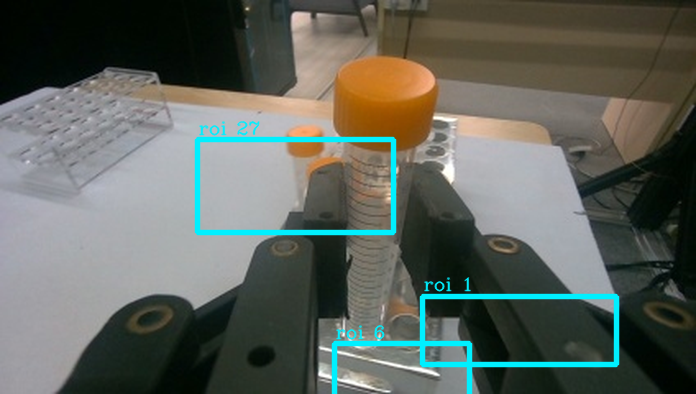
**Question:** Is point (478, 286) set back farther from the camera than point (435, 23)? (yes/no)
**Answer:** no

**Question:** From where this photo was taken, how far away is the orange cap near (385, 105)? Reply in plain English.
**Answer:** In camera coordinates, the orange cap near (385, 105) has a depth of 5.7 cm.

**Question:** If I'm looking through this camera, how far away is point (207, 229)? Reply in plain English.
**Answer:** Measured from the camera, point (207, 229) is 32.7 cm away.

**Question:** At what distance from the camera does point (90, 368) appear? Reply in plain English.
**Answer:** The range from the camera to point (90, 368) is 4.8 cm.

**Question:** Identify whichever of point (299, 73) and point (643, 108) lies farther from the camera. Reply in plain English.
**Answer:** Out of point (299, 73) and point (643, 108), the one further from the camera is point (299, 73).

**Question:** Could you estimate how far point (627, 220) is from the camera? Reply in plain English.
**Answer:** Looking through the camera, point (627, 220) is about 135.0 cm away.

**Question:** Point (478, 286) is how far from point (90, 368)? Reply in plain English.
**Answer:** Straight-line distance, point (90, 368) to point (478, 286): 6.5 cm.

